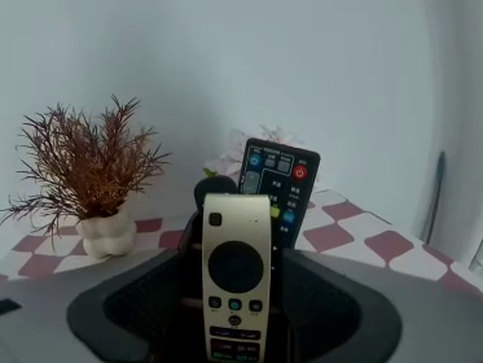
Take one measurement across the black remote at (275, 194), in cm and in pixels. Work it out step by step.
Real size ~ 4.8 cm
Edge pixels: (238, 185), (308, 202)
Size in the image = sqrt((308 - 238)**2 + (202 - 185)**2) = 72 px
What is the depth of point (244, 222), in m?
0.096
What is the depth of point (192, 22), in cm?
34.5
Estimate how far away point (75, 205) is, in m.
0.271
